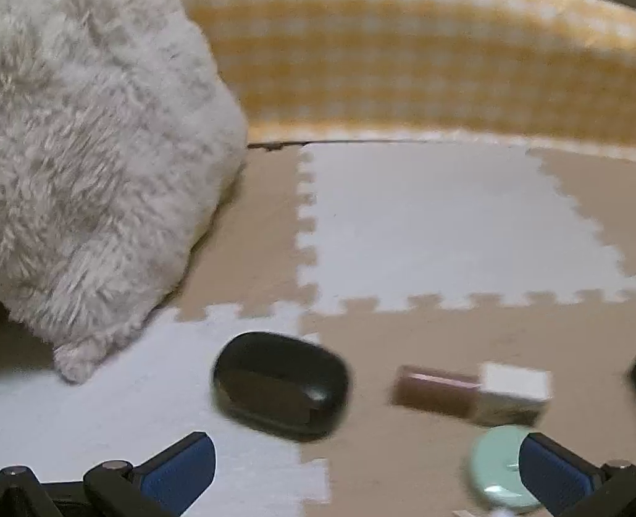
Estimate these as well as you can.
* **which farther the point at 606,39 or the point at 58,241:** point at 606,39
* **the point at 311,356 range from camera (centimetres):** 25.1
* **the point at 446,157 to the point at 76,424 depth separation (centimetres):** 28.0
